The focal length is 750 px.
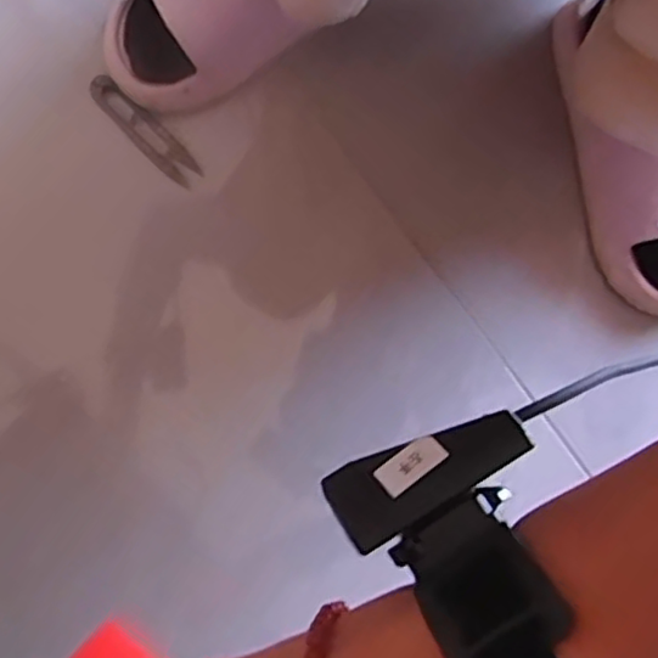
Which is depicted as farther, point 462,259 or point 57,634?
point 57,634

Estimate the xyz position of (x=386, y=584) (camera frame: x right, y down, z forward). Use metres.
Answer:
(0.046, 0.208, 0.621)

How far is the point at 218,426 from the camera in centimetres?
79.2

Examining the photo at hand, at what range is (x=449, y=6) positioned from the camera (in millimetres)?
578

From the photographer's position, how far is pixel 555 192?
0.545m

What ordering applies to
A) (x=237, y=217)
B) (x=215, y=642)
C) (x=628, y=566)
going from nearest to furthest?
(x=628, y=566), (x=215, y=642), (x=237, y=217)

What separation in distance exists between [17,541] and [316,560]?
11.24 inches

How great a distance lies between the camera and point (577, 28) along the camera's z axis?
544mm

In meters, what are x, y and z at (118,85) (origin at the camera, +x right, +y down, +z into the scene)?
(-0.148, -0.171, 0.522)

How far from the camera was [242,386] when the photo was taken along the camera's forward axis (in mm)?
793

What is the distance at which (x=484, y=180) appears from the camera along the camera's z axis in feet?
1.830

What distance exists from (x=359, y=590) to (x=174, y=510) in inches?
8.45

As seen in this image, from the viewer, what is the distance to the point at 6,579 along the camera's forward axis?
0.688m

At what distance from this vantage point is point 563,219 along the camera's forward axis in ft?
1.778

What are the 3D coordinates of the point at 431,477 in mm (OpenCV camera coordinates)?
(34, 49, 252)

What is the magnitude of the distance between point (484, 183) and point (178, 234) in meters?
0.377

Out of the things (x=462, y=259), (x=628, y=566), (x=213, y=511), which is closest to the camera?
(x=628, y=566)

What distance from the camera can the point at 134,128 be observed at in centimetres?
52.8

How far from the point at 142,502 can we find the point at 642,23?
0.605 metres

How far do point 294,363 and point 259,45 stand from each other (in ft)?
1.239

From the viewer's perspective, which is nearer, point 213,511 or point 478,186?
point 478,186

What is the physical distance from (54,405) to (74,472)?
0.257ft

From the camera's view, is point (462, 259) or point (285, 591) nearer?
point (462, 259)
